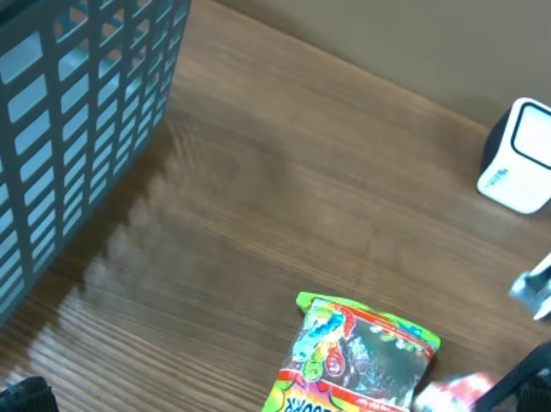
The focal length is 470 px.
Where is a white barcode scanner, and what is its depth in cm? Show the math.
Pixel: (528, 142)
Edge pixels: (502, 204), (550, 108)
Span in pixels = sqrt((550 - 502)**2 + (204 - 108)**2) = 107 px
Real span ~ 13.9 cm
Distance from the camera = focal length * real span / span in pixels = 470 * 13.9 / 107 = 61.1 cm
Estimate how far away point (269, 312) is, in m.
0.428
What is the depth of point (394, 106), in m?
0.662
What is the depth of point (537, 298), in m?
0.377
